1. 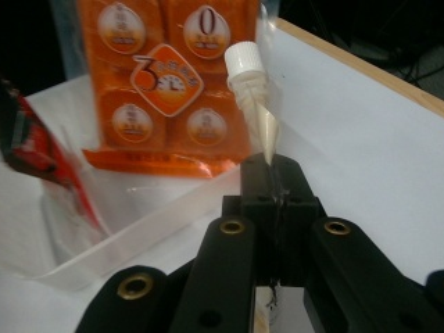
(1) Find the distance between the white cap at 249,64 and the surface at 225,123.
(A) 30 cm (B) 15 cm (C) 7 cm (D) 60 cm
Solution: (B)
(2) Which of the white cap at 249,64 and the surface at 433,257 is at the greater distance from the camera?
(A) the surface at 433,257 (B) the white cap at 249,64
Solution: (A)
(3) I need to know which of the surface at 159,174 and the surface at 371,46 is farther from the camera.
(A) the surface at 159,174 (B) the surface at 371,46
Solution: (B)
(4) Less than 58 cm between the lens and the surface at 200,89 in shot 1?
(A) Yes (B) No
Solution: (A)
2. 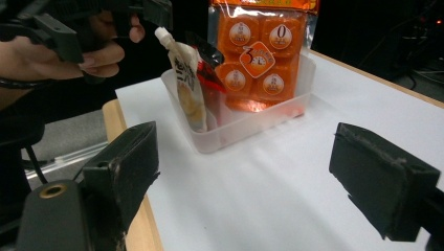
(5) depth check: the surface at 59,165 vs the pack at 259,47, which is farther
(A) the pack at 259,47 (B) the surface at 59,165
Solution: (B)
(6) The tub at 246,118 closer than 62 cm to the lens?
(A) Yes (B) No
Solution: (A)
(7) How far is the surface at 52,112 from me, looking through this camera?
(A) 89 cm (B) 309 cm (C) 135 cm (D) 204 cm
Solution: (C)
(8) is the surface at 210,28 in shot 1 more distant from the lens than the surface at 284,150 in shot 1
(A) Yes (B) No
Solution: (B)
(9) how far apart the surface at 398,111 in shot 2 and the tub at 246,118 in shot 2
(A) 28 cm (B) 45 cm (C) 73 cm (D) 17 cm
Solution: (A)
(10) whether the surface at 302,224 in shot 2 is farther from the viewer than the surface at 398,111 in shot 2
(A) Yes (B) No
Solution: (B)
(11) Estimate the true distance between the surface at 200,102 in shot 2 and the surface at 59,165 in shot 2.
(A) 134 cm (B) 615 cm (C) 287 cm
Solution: (A)
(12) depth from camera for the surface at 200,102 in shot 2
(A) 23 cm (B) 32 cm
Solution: (B)
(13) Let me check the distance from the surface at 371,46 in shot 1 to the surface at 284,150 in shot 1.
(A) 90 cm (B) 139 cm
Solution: (B)
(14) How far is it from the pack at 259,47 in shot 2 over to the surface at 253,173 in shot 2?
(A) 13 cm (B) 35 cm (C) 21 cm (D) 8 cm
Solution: (C)
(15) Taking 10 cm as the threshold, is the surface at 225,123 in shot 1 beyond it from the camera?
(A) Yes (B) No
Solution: (A)
